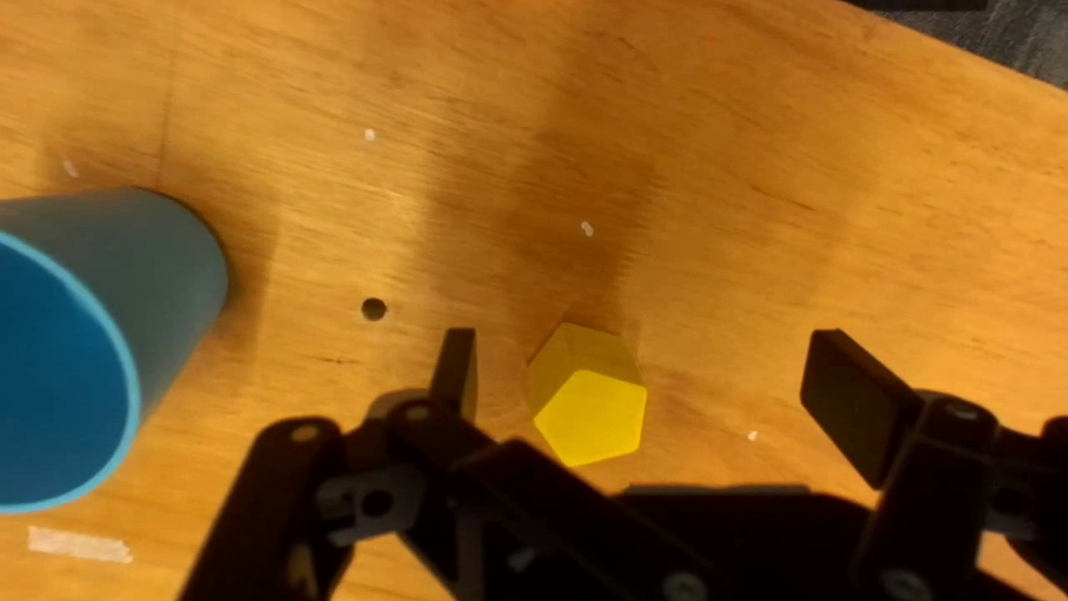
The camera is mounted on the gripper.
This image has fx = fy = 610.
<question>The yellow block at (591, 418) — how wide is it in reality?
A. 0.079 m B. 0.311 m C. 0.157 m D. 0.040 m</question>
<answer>D. 0.040 m</answer>
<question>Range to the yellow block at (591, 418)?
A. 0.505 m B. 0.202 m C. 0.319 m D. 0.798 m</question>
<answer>B. 0.202 m</answer>
